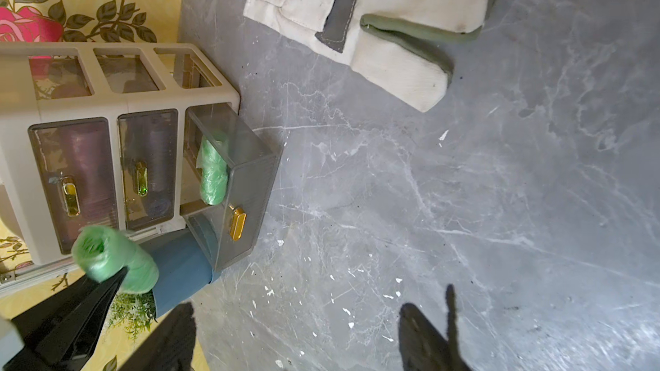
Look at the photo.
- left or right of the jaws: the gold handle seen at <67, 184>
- Pretty sure it's left.
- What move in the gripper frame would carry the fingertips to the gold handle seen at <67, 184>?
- Move 9.6 inches to the left, 3.7 inches down and 8.5 inches forward.
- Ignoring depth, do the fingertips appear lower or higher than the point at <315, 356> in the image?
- The fingertips are higher in the image.
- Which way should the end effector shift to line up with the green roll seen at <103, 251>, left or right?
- I'd say left.
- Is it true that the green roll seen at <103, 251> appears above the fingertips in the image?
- Yes.
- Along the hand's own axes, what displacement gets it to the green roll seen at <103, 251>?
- Measured from the fingertips in the gripper frame, the green roll seen at <103, 251> lies 6.4 inches to the left, 4.2 inches down and 5.3 inches forward.
